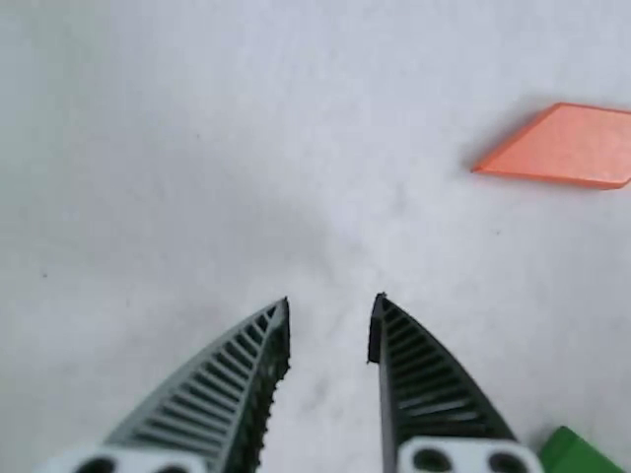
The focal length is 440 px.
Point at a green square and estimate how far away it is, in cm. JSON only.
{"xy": [583, 451], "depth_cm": 14.2}
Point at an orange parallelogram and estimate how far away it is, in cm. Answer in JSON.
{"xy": [562, 148], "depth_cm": 13.9}
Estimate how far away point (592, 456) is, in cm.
14.2
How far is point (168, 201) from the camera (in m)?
0.141
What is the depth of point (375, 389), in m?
0.146
